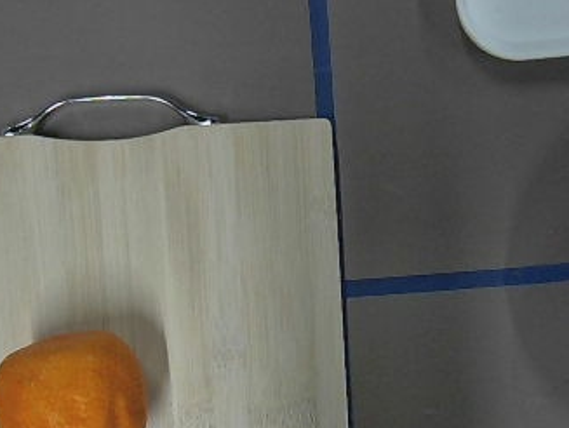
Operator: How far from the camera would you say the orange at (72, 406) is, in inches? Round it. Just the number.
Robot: 15
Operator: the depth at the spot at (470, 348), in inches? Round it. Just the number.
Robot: 18
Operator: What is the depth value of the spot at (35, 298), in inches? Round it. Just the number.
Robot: 18
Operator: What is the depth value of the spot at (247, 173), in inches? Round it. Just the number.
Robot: 18
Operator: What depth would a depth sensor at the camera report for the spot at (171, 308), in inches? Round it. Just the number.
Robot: 18
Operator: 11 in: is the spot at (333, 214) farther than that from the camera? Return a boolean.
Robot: True
